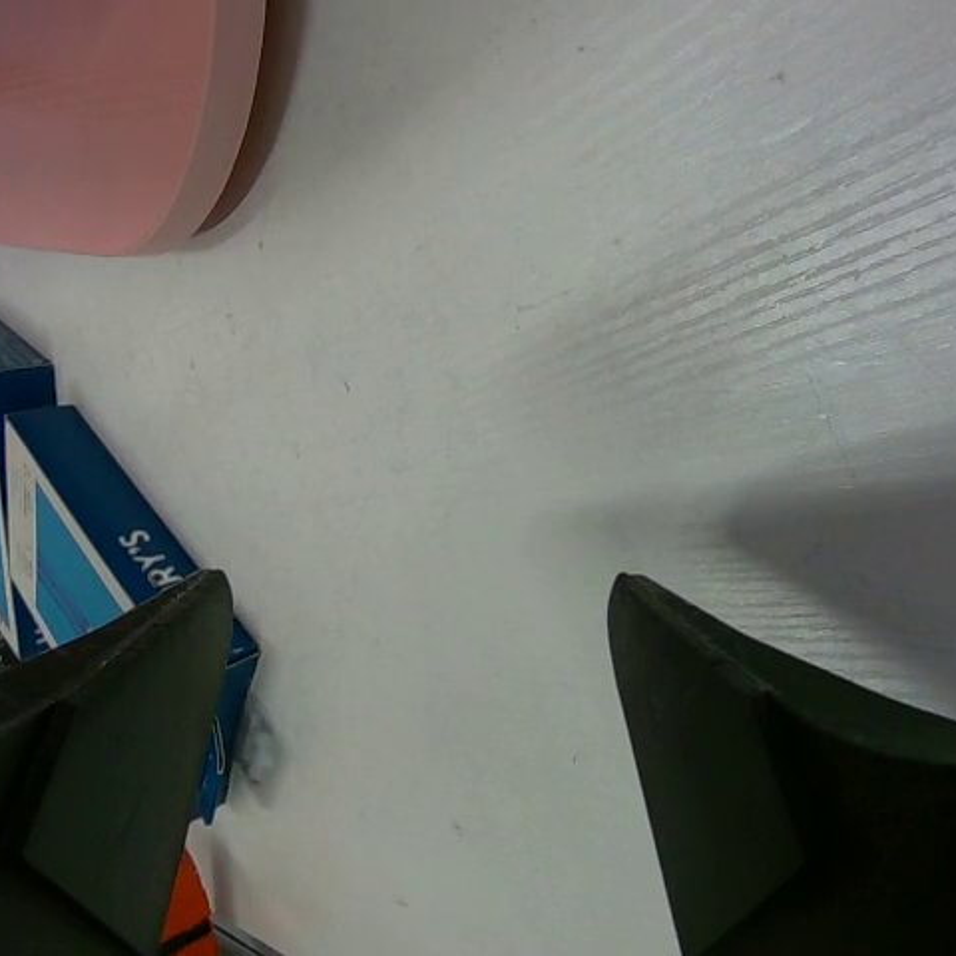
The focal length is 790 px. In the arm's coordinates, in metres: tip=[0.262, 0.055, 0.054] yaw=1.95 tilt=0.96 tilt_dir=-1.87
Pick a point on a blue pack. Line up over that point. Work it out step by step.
Blue pack: pixel (94, 552)
Where the gripper would land: (574, 507)
Error right in the picture ≈ -0.222 m
Error up in the picture ≈ -0.076 m
Picture right, in the arm's axes = (cos(yaw), sin(yaw)) = (cos(1.95), sin(1.95)) = (-0.370, 0.929)
Picture up, in the arm's axes = (-sin(yaw), cos(yaw)) = (-0.929, -0.370)
Move = error right * picture right + error up * picture up = -0.222 * (-0.370, 0.929) + (-0.076) * (-0.929, -0.370) = (0.153, -0.178) m
Target = tip + move = (0.262, 0.055) + (0.153, -0.178) = (0.415, -0.123) m
Distance to move = sqrt(0.153^2 + (-0.178)^2) = 0.235 m
Lined up to begin with (within 0.02 m)? 0.235 >= 0.02, so no
